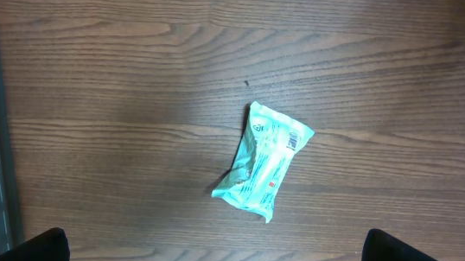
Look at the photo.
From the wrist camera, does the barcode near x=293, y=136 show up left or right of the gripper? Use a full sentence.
The lateral correction needed for the barcode near x=293, y=136 is to the right.
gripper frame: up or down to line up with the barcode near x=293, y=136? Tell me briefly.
Move down.
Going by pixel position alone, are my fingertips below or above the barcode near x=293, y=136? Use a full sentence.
In the picture, the fingertips are below the barcode near x=293, y=136.
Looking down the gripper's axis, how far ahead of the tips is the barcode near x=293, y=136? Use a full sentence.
Along the tool axis, the barcode near x=293, y=136 sits beyond the tool tip by 0.230 metres.
